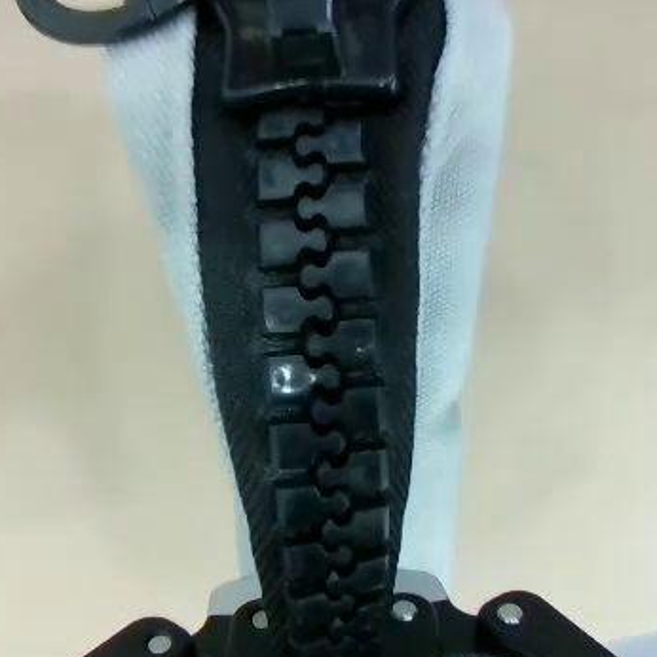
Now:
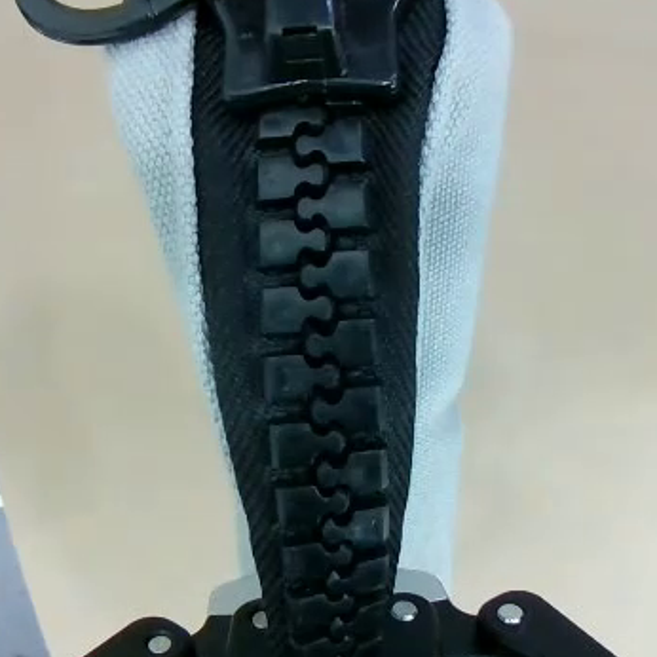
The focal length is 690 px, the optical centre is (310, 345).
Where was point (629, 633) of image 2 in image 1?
hidden
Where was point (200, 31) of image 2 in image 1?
on the gripper
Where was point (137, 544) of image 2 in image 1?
out of view
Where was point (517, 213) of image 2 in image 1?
hidden
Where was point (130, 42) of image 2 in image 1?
on the gripper
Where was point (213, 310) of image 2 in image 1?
on the gripper
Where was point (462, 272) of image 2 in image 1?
on the gripper
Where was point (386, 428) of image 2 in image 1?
on the gripper
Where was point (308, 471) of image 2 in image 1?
on the gripper
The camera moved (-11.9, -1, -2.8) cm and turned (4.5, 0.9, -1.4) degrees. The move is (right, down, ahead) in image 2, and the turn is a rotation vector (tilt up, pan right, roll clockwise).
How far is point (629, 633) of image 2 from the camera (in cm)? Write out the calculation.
In image 1: hidden, so can't triangulate
Estimated depth: about 43.4 cm
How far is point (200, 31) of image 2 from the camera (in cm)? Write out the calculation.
In image 1: it moves with the camera, so can't triangulate
Estimated depth: about 8.0 cm
